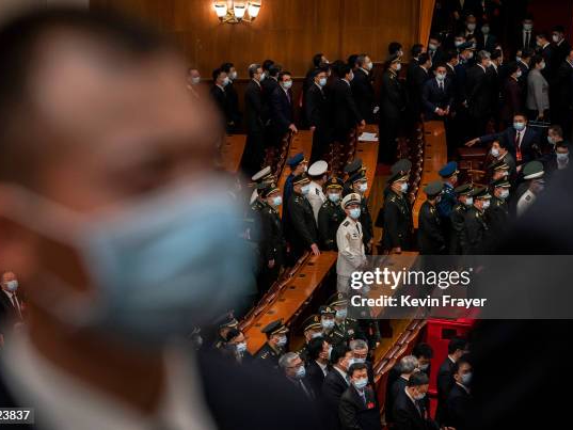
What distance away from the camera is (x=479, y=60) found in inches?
659

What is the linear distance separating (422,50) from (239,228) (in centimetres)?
1659

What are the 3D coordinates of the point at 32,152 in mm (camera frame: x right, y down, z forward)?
(-206, -51, 904)

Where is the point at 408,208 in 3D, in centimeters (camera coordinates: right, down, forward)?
(143, -8, 1310)

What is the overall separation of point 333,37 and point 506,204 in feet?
21.0

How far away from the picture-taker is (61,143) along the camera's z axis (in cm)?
90

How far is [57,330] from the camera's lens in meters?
0.93

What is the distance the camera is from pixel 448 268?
12386 mm

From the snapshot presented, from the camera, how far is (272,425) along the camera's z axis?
112cm

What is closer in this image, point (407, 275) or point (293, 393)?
point (293, 393)

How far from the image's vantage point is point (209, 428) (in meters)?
1.04

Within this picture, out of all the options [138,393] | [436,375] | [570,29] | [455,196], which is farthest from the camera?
[570,29]

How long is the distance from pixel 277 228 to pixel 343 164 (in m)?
3.23

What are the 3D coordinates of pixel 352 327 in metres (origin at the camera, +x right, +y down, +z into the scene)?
(0.67, 1.13, 11.27)

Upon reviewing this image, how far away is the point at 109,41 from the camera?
3.08 feet

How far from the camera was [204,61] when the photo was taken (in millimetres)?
18960

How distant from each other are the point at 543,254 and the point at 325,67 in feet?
53.6

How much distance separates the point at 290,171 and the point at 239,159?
1469 mm

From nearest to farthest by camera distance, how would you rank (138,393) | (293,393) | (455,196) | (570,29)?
(138,393) → (293,393) → (455,196) → (570,29)

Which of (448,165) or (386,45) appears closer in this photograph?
(448,165)

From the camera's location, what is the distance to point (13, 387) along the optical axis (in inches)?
38.6

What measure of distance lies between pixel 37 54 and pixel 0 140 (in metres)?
0.08

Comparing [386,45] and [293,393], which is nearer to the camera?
[293,393]
